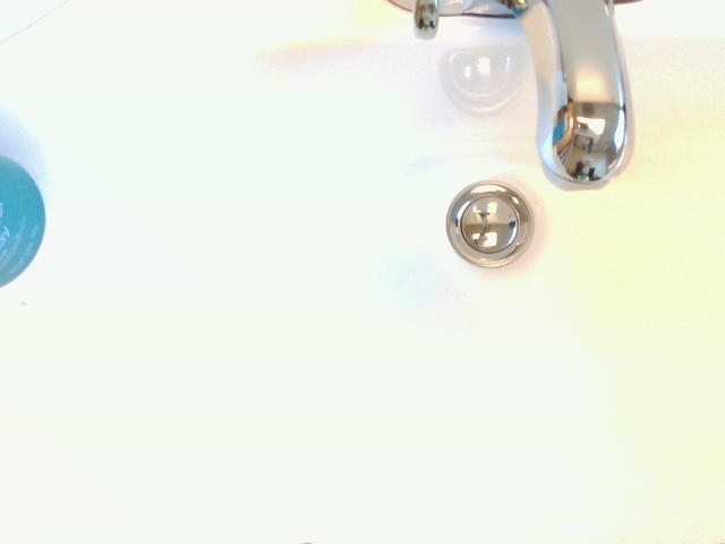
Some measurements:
[INFO] the drain @ (491, 224) breadth: 5.4 centimetres.
[INFO] the drain @ (491, 224) distance to camera: 44.6 centimetres.
